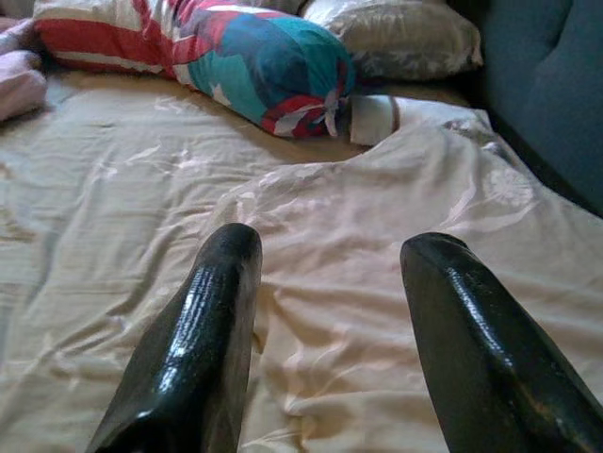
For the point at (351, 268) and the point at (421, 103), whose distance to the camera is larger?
point at (421, 103)

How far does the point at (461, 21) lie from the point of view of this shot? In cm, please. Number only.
82.9

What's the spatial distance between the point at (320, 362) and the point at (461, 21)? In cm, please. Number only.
83.4

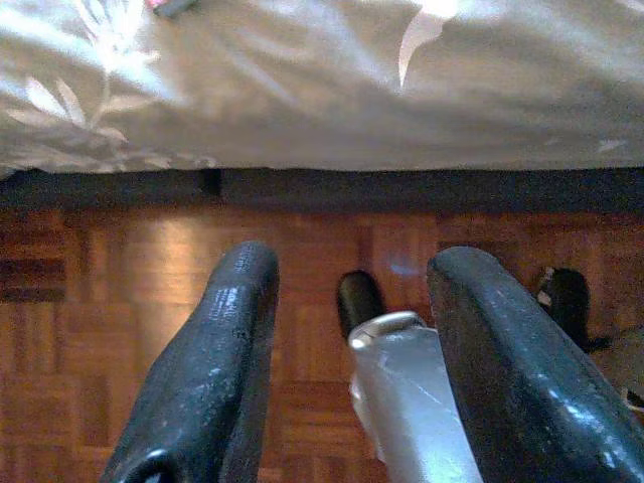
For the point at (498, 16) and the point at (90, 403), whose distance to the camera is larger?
point at (90, 403)

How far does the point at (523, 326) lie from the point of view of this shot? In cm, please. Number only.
6.5

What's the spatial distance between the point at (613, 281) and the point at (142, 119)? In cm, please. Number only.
71.2

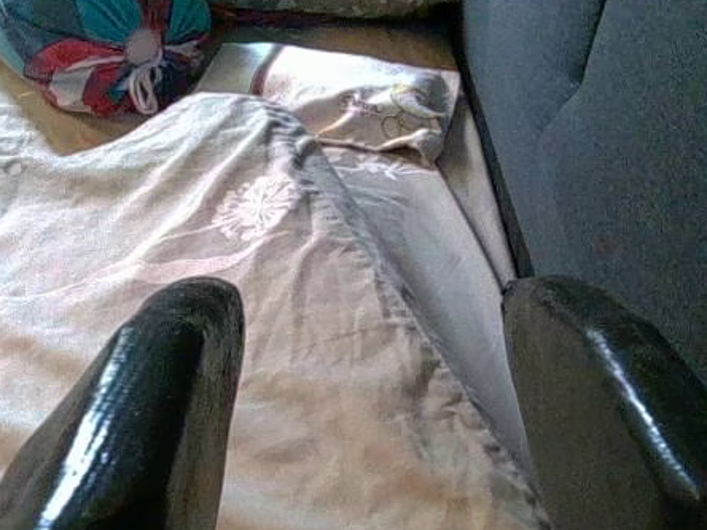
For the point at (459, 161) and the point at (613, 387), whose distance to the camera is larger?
point at (459, 161)

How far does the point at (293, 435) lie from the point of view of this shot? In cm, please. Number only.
28.2

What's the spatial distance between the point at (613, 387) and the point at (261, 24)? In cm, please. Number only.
88.4

